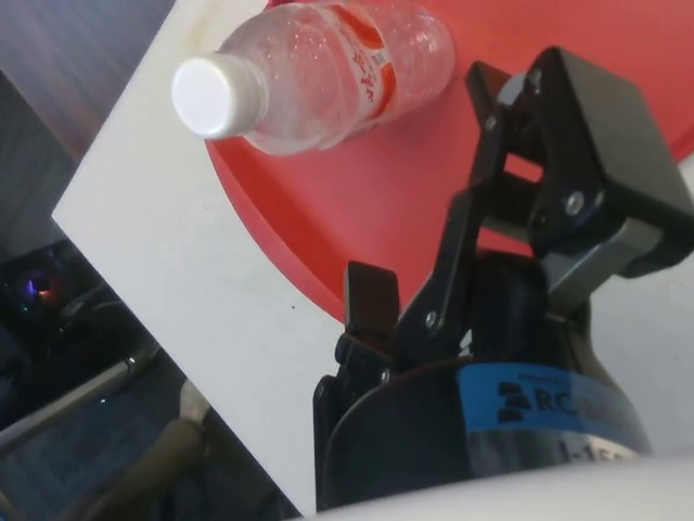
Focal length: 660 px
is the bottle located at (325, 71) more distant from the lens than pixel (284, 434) Nope
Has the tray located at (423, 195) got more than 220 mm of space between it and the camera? Yep
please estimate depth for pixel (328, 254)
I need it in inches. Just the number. 20.7
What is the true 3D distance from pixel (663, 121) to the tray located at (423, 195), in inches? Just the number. 6.3
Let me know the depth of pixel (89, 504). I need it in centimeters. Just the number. 160.2
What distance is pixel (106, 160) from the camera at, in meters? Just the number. 0.615
